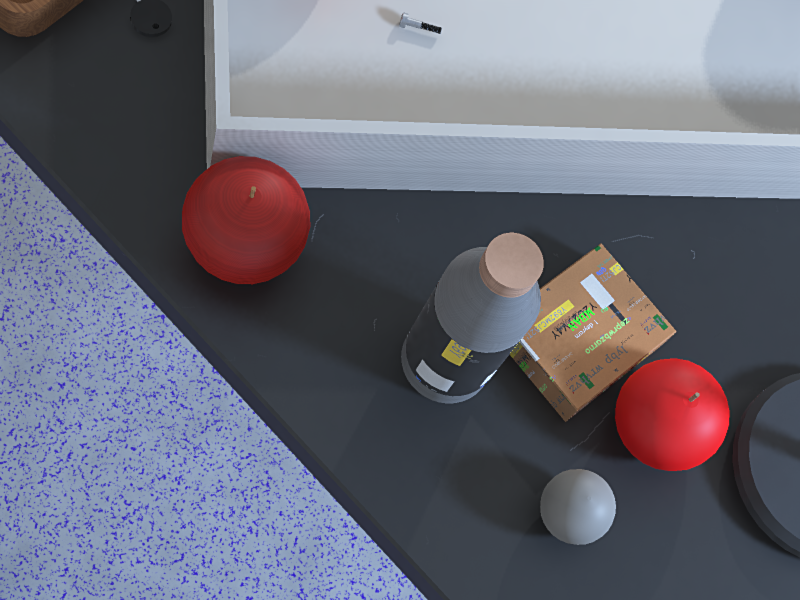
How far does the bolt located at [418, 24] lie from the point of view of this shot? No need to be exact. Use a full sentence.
The image puts the bolt located at [418, 24] at a depth of 957 millimetres.
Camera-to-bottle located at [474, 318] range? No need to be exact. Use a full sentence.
From the lens, the bottle located at [474, 318] is about 770 millimetres away.
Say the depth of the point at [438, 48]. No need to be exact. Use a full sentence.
From the viewpoint of this photo, the point at [438, 48] is 962 millimetres away.
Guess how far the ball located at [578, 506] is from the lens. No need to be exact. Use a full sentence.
The ball located at [578, 506] is at a depth of 830 millimetres.
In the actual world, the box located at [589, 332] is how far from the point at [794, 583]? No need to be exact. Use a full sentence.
Between the box located at [589, 332] and the point at [794, 583], the distance is 191 millimetres.
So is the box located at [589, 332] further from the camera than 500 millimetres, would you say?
yes
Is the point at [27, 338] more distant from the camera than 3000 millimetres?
no
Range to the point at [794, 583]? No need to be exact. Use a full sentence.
The point at [794, 583] has a depth from the camera of 883 millimetres.
